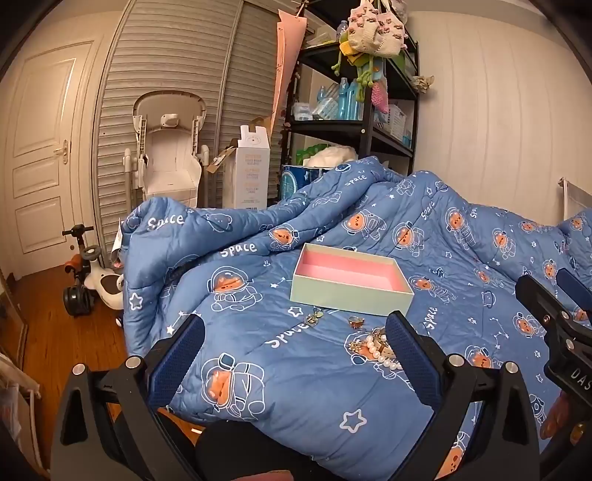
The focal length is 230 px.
1. Guess how far point (352, 243) is from the lens. Reply in plain English.
Relative to the camera, point (352, 243) sits at a depth of 22.4 inches.
2. Is point (189, 341) more in the foreground than point (183, 247)? Reply YES or NO.
YES
3. How far into the scene is point (211, 95), counting from the camera? Reply in plain English.
Measured from the camera, point (211, 95) is 49.0 inches away.
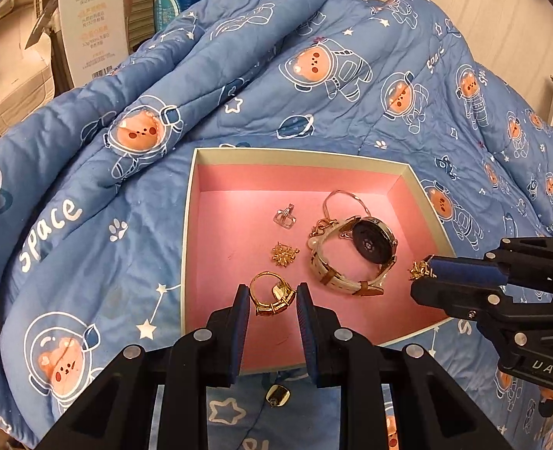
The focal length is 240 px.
4. Guess how far point (95, 173) is from the lens. Reply in plain English.
Relative to the camera, point (95, 173) sits at a depth of 5.6 inches.
5. Is point (138, 271) more in the foreground than point (276, 213)? Reply YES or NO.
YES
6. How far into the scene is point (304, 390), counting from the camera? Reply in plain English.
Measured from the camera, point (304, 390) is 5.0 inches away.
